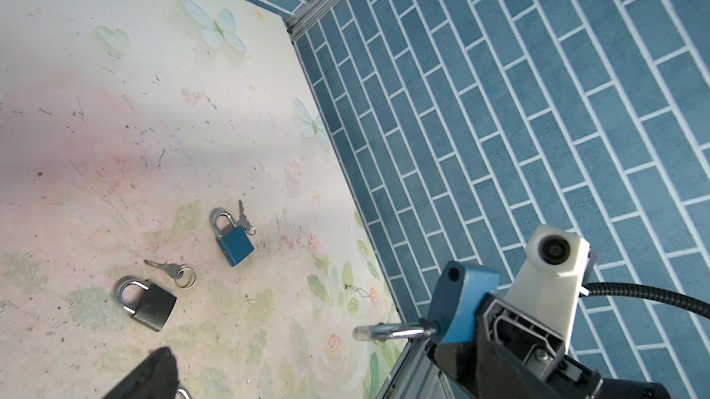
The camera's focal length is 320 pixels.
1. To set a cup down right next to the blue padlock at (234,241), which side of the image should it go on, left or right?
Left.
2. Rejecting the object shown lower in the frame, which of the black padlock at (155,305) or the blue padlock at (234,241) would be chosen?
The blue padlock.
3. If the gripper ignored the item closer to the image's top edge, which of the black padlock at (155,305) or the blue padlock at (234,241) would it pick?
The black padlock.
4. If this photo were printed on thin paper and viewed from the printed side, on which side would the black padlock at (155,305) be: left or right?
Left.
